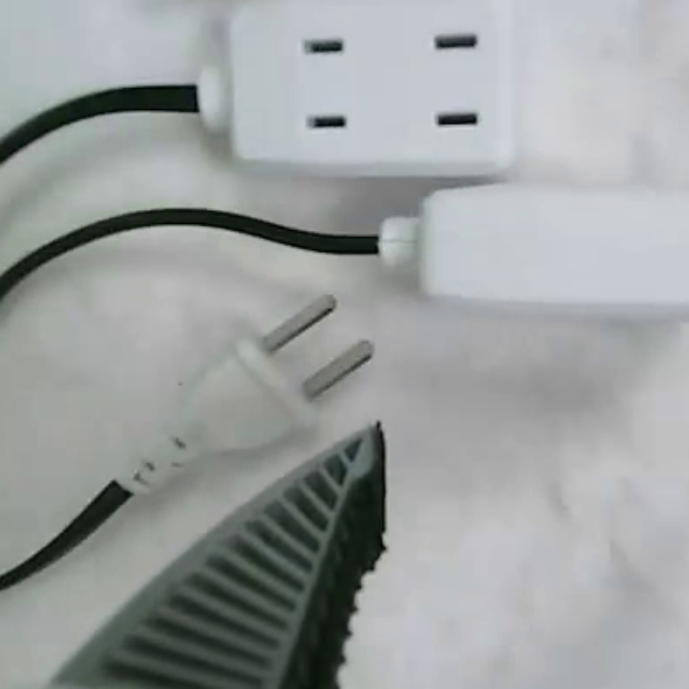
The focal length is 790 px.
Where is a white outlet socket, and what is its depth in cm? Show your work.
Location: (370, 106)
Edges: (230, 81), (511, 81)
Apparent size = 511 - 230 = 281 px
Physical size ≈ 4.4 cm
Distance = focal length * physical size / apparent size = 790 * 4.4 / 281 = 12.4 cm
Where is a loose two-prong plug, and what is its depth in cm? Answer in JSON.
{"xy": [248, 397], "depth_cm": 13.6}
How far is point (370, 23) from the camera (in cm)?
12.1
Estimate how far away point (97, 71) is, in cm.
14.1
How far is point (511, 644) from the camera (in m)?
0.154
